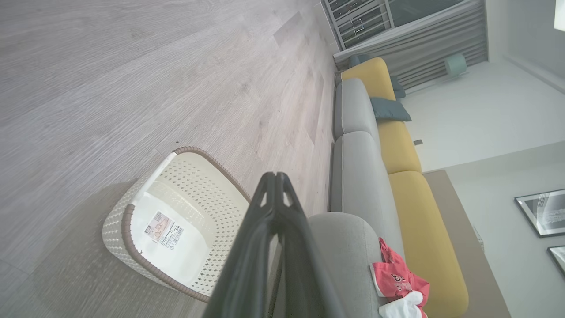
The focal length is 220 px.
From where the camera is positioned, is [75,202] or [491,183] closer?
[75,202]

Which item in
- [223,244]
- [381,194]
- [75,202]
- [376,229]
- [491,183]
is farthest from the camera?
[491,183]

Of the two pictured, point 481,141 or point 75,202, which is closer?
point 75,202

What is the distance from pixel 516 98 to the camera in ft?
8.536

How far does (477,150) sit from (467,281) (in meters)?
1.493

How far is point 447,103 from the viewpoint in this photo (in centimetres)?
312.2

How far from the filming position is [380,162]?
1690mm

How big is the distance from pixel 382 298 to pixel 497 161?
8.682 ft

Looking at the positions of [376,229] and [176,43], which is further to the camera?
[376,229]

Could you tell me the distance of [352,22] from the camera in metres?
3.754

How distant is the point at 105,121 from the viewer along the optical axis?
45.2 cm

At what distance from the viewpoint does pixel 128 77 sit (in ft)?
1.716

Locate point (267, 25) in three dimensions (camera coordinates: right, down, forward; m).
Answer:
(-0.082, -0.848, 1.435)

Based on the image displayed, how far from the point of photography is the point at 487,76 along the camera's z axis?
10.357ft

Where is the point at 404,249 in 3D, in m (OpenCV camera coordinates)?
(0.935, 0.730, 1.573)

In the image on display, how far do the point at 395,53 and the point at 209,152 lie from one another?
4.024 metres

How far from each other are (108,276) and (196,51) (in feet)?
2.288

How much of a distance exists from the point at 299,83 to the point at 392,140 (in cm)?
146.8

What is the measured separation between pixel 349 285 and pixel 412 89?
416.3cm

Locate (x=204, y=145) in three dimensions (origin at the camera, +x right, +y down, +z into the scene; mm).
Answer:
(-234, -18, 668)

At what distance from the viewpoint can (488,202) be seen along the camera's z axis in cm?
216.2

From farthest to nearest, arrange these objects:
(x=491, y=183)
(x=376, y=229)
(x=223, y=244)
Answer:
1. (x=491, y=183)
2. (x=376, y=229)
3. (x=223, y=244)

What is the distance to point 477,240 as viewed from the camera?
69.08 inches
